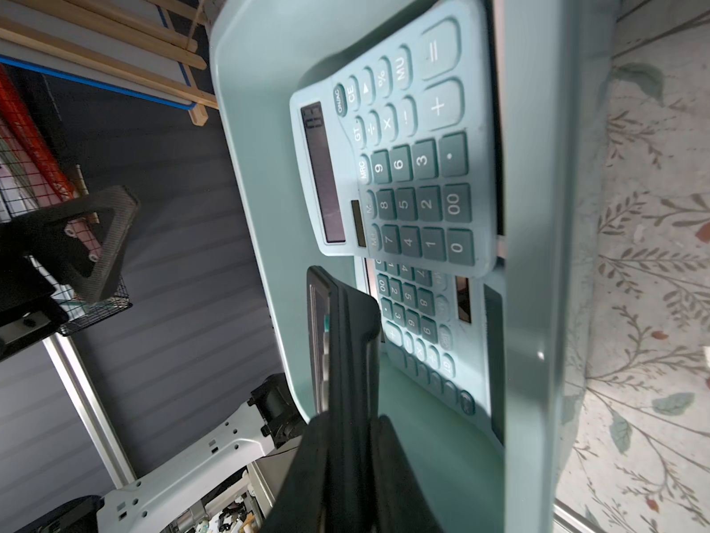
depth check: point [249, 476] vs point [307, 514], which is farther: Point [249, 476].
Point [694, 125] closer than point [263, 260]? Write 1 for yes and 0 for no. 1
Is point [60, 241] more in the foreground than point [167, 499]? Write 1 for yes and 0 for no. 1
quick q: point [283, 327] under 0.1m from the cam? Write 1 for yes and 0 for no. 0
